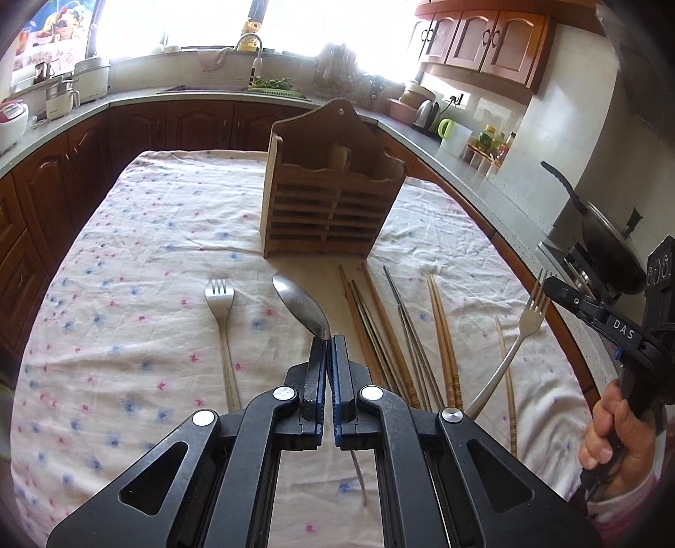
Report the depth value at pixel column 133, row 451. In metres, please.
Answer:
About 0.119 metres.
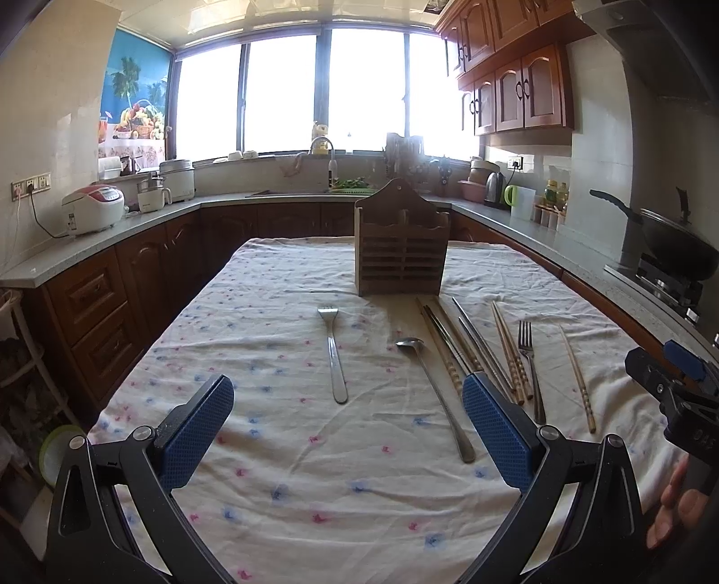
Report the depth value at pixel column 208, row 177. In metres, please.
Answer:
About 1.824 metres.
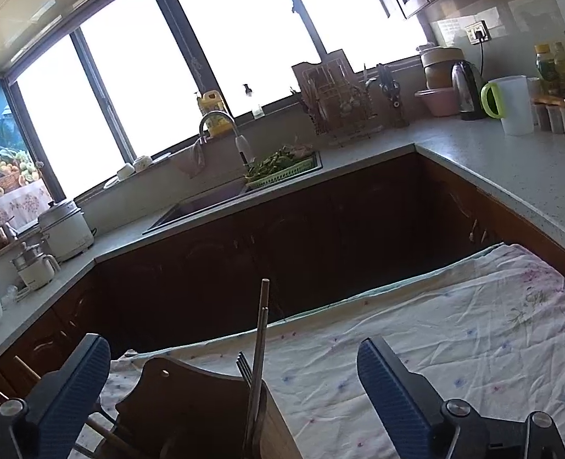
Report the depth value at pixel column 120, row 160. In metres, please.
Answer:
About 1.969 metres.
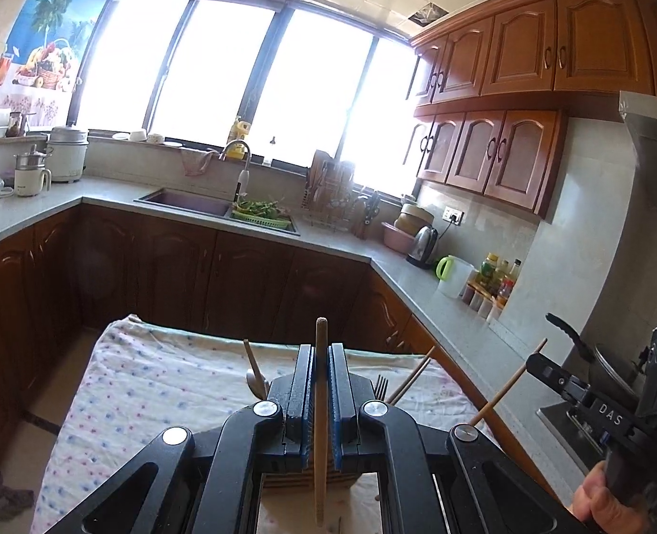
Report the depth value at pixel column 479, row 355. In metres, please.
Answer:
About 0.748 metres.
